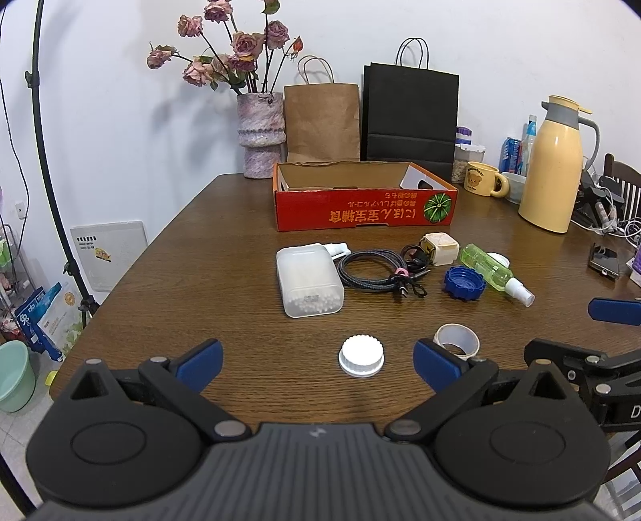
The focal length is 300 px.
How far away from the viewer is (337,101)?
730 millimetres

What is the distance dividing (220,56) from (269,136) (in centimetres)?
28.1

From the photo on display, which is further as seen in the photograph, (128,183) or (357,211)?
(128,183)

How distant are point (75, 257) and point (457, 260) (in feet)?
4.76

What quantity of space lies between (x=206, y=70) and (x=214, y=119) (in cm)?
25.4

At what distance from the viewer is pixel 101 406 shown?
0.180ft

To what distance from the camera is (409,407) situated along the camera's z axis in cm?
22.0

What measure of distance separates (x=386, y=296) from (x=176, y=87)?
87.9 cm

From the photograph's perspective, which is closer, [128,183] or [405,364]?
[405,364]

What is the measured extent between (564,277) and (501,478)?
51.2 cm

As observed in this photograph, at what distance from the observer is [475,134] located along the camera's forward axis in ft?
2.68

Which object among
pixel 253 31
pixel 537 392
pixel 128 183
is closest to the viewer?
pixel 537 392

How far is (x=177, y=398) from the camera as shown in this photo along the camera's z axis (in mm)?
69

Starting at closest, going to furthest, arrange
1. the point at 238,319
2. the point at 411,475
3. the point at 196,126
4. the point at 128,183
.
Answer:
the point at 411,475
the point at 238,319
the point at 196,126
the point at 128,183

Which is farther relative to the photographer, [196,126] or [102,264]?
[102,264]

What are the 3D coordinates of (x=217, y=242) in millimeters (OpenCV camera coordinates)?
(-166, -41, 467)

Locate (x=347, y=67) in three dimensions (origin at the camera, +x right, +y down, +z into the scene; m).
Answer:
(0.082, -0.576, 0.723)

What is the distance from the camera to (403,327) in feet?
0.99

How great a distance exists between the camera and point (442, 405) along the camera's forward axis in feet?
0.22

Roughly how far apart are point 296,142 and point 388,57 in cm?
38.4

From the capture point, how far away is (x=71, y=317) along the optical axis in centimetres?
105.9

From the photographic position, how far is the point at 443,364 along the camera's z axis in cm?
10.8

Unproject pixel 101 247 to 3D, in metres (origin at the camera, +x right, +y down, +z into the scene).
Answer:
(-0.912, -0.084, 1.007)
